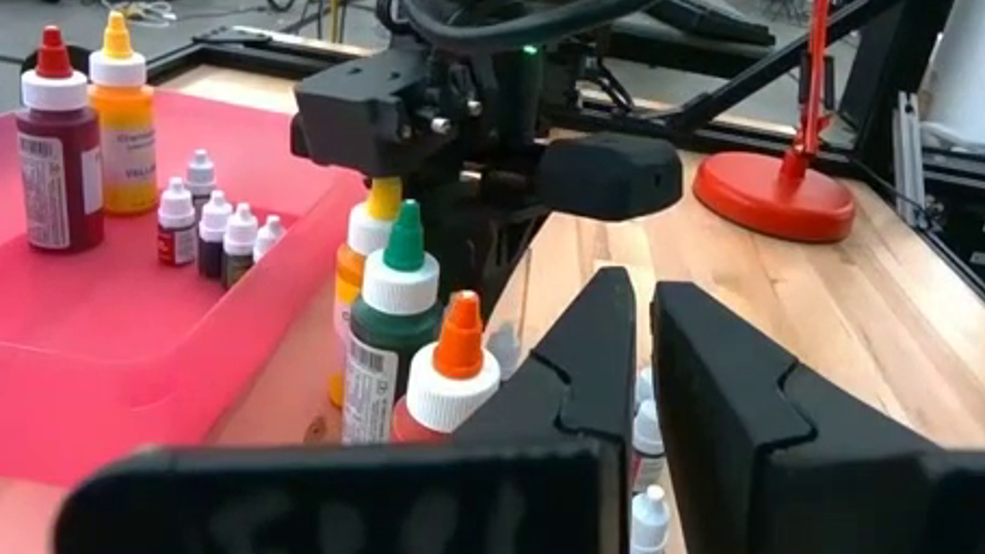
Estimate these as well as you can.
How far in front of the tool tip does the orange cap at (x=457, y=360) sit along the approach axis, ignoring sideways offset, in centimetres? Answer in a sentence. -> Measured along the approach axis, the fingertips are short of the orange cap at (x=457, y=360) by 8.3 centimetres.
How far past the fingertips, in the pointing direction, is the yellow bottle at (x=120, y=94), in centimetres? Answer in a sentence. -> The forward distance from the fingertips along the gripper's pointing direction to the yellow bottle at (x=120, y=94) is 30.3 centimetres.
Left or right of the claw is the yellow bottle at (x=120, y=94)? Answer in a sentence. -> The yellow bottle at (x=120, y=94) lies to the gripper's left.
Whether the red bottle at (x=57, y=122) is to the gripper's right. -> no
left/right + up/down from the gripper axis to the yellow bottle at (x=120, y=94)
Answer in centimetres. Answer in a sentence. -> The in-plane displacement from the gripper axis to the yellow bottle at (x=120, y=94) amounts to 28.5 centimetres to the left and 3.7 centimetres down.
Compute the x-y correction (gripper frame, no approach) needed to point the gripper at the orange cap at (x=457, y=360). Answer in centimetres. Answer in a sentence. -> The sideways and vertical offset from the gripper's axis to the orange cap at (x=457, y=360) is 4.9 centimetres to the left and 6.8 centimetres down.
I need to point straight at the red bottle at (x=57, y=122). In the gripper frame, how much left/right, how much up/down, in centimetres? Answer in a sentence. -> In the gripper's own frame, pointing the fingers straight at the red bottle at (x=57, y=122) calls for a shift of 28.9 centimetres to the left and 4.1 centimetres down.
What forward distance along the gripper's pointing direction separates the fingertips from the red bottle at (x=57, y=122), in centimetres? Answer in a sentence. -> Moving straight along its axis, the tool tip reaches the level of the red bottle at (x=57, y=122) after 25.5 centimetres.
